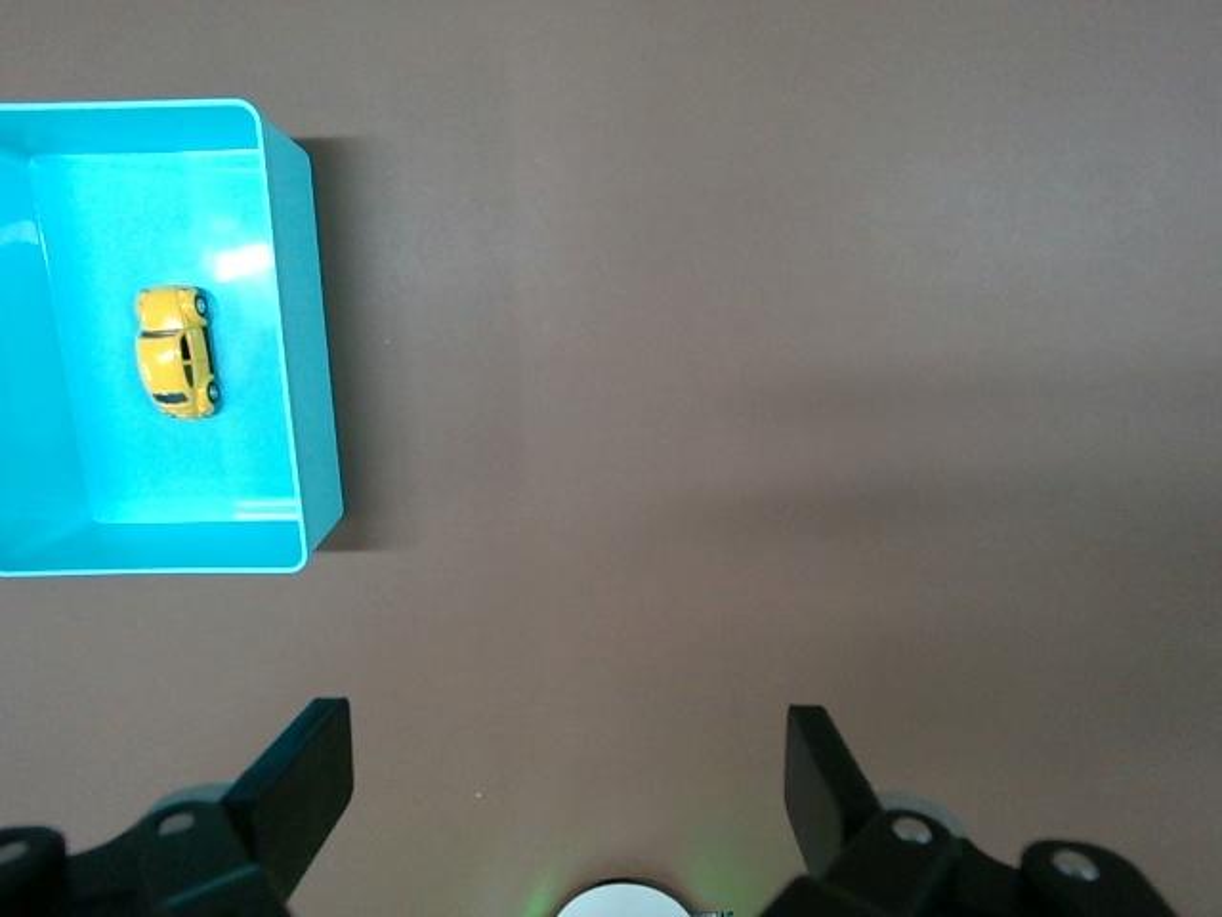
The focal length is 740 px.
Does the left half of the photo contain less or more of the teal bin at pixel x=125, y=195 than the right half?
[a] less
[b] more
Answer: [b] more
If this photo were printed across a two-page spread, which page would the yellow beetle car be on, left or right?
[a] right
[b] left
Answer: [b] left
